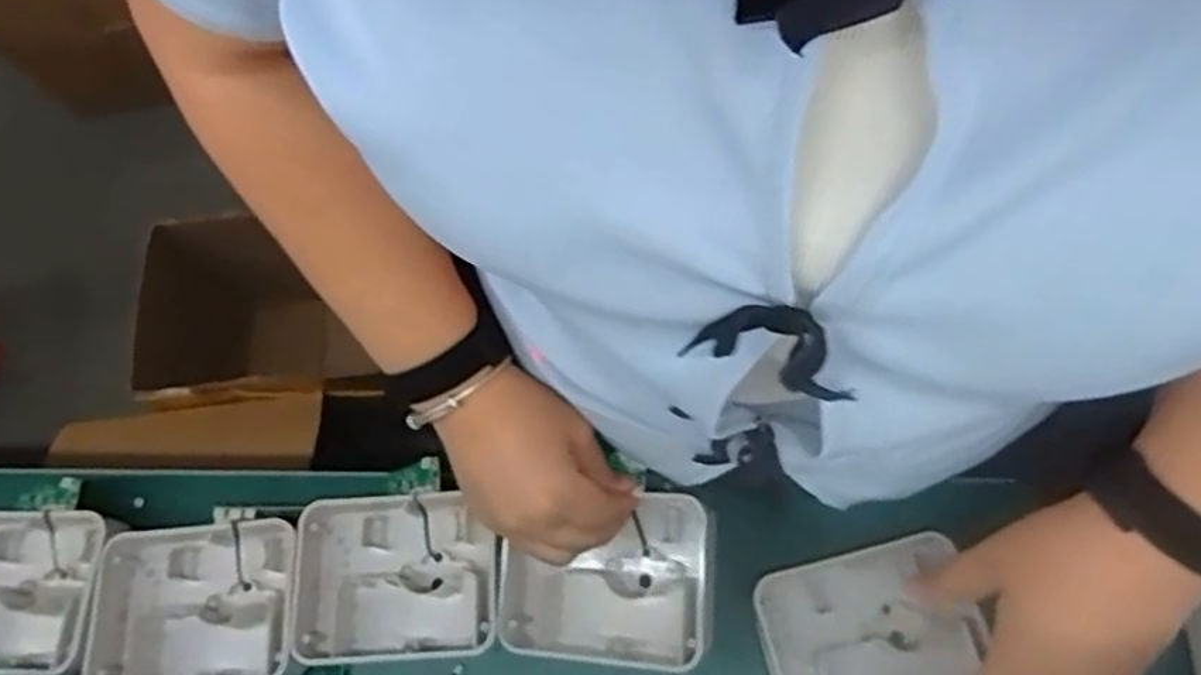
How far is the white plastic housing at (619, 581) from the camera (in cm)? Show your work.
Opposite edges: (500, 581), (711, 581)
Actual size ≈ 12.9 cm
Apparent size = 711 − 500 = 211 px
Focal length ≈ 870 px
Depth = focal length × actual size / apparent size = 870 × 12.9 / 211 = 53.2 cm
